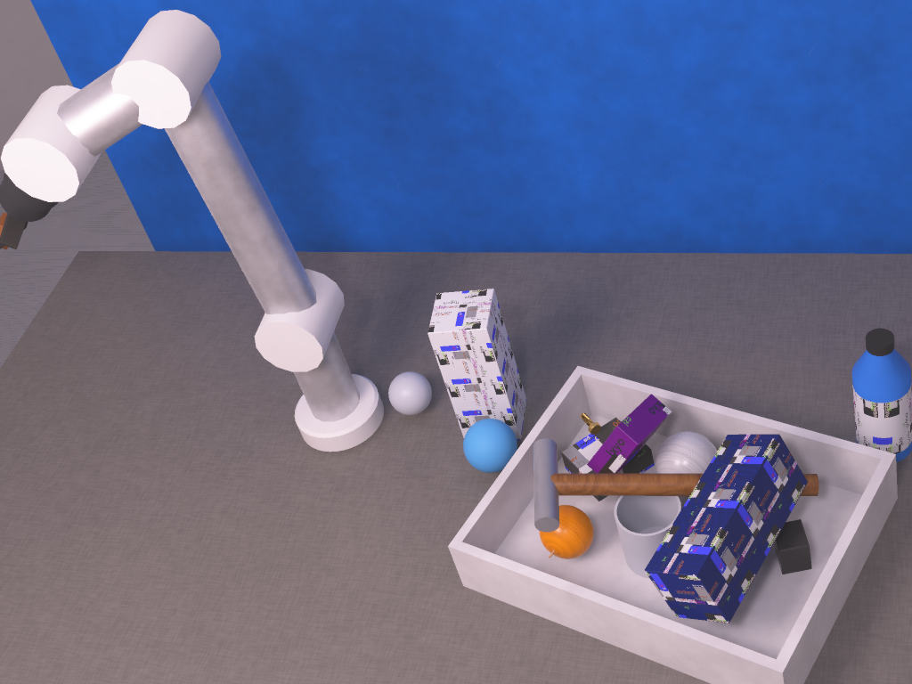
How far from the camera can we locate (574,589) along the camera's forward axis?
149.6 centimetres

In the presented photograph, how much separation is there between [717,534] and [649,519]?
0.191 meters

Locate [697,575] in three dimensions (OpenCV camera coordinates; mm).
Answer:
(239, 231, 1392)

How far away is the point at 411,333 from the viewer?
196.8 cm

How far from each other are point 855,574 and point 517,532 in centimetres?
38.9

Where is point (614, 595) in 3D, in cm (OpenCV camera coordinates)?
(17.7, 28.2, 156.6)

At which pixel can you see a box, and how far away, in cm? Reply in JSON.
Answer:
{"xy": [476, 359], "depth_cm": 168.0}

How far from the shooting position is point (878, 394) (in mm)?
1536

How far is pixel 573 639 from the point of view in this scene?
154.1 cm

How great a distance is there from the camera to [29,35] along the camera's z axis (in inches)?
160.22

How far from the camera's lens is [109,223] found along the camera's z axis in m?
3.953

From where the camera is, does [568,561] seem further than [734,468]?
Yes

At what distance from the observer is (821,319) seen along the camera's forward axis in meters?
1.801

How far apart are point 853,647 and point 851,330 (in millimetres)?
467

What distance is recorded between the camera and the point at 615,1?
1.911m

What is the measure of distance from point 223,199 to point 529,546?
53.3cm

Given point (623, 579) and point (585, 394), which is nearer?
point (623, 579)

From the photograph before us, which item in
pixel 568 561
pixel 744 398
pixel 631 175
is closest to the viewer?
pixel 568 561
